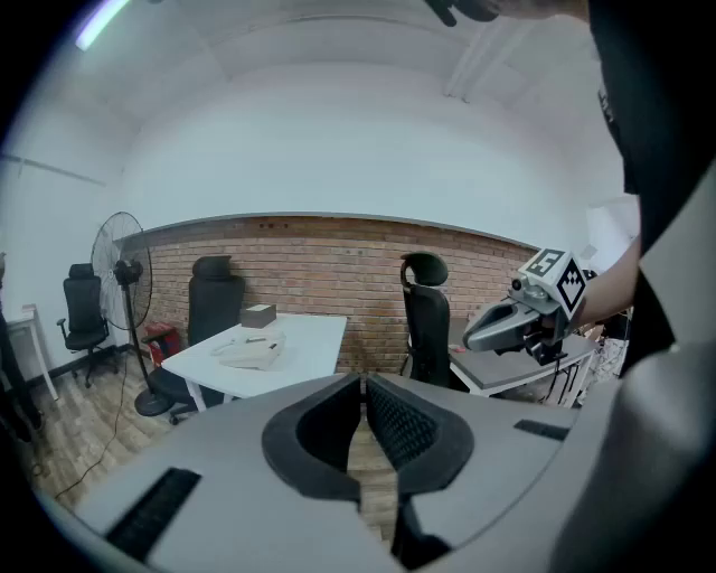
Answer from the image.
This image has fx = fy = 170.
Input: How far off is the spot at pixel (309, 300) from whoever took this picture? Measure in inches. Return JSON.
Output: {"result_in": 47.0}
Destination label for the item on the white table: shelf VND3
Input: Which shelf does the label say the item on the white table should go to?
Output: The label says it should go to shelf VND3.
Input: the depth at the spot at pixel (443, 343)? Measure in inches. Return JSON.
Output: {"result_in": 25.0}
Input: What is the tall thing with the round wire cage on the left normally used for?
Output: It is a fan, used to move air around and keep people cool.
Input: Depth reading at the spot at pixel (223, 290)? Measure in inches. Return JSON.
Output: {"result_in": 40.4}
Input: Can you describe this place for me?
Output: It is an indoor room with a wood-look floor and a wall that is brick below and white above. There are tables and several black chairs, and a person's arm reaches in on the right beside a grey device with black-and-white square markers. Dark gripper jaws show at the bottom of the view.
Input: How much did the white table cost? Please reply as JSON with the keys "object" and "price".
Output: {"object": "white table", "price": "can't tell from the photo"}
